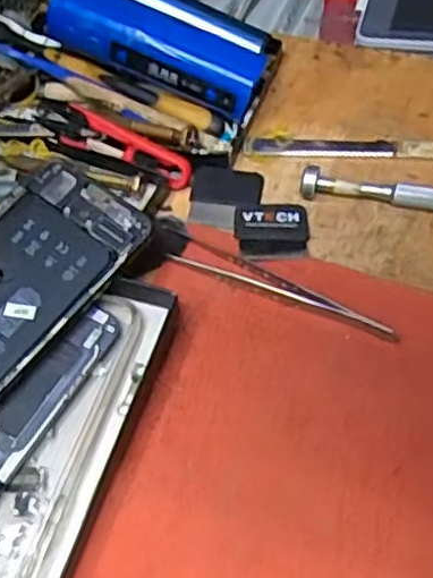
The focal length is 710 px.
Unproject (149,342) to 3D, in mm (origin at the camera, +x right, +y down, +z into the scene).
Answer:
(-33, 27, 347)

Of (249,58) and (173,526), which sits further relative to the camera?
(249,58)

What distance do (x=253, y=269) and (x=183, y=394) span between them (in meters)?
0.079

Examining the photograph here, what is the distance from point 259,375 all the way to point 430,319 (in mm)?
86

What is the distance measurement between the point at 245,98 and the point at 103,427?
0.213 metres

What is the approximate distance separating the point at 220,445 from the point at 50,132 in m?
0.224

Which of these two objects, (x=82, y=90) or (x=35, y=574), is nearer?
(x=35, y=574)

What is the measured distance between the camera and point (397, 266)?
38.1 cm

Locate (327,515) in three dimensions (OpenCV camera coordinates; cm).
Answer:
(4.7, 9.7, 30.2)

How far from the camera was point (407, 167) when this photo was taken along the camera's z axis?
419mm

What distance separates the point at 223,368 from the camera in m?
0.348

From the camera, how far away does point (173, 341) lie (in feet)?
1.171

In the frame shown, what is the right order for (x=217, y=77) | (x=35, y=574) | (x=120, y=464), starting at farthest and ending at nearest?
(x=217, y=77), (x=120, y=464), (x=35, y=574)

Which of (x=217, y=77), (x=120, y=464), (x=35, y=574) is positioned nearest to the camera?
(x=35, y=574)

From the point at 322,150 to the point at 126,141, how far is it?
0.373 feet

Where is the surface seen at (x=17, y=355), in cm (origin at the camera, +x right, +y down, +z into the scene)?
(-9.4, 3.1, 32.6)

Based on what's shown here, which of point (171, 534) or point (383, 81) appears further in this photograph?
point (383, 81)

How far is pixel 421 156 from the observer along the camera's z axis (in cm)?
42.0

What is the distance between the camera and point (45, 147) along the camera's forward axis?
0.432 m

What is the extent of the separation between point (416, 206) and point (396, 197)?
1.2 cm

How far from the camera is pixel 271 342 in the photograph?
0.355m

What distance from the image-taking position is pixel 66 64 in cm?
45.6

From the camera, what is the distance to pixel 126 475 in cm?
31.8
